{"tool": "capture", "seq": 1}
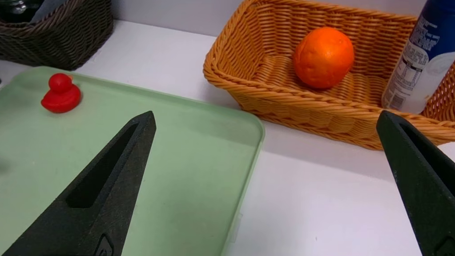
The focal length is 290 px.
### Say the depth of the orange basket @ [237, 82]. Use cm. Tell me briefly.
Around 29.7 cm.

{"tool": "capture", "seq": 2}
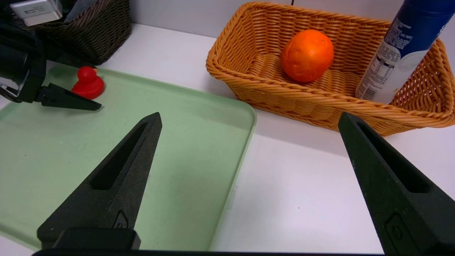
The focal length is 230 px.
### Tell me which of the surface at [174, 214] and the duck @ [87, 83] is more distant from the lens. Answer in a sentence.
It's the duck @ [87, 83].

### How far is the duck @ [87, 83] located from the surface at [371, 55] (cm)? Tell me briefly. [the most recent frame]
Estimated: 45.7 cm.

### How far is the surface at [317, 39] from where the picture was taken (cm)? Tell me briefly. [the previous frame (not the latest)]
Around 34.7 cm.

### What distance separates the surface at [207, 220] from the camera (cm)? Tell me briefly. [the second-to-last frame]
Around 29.3 cm.

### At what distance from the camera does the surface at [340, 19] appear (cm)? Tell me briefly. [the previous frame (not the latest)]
38.9 cm from the camera.

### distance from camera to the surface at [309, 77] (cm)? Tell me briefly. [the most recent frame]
Depth: 34.7 cm.

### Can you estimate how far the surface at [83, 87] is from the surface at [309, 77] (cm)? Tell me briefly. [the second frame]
Somewhere around 35.3 cm.

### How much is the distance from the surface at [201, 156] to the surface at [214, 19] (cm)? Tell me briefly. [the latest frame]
Roughly 28.4 cm.

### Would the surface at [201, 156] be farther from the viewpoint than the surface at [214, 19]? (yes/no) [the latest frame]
No.

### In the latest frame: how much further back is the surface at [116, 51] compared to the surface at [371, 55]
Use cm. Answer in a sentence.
I'd say 9.1 cm.

